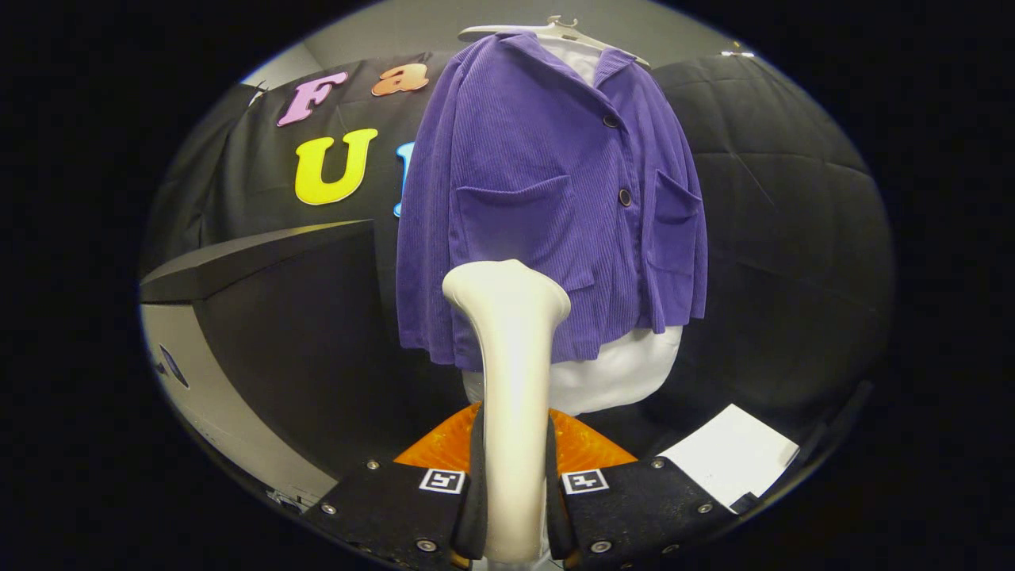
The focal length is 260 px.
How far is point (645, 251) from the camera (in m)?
0.26
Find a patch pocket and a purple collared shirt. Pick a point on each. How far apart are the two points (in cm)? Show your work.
Patch pocket: pixel (512, 224), depth ≈ 25.2 cm
Purple collared shirt: pixel (551, 179), depth ≈ 24.1 cm
Gap across the image ≈ 6.8 cm
Depth gap = 25.2 − 24.1 = 1.1 cm
Straight-line distance = √(gap across the image² + depth gap²) = √(6.8² + 1.1²) = 6.9 cm
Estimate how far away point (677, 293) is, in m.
0.30
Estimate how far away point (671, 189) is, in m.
0.25
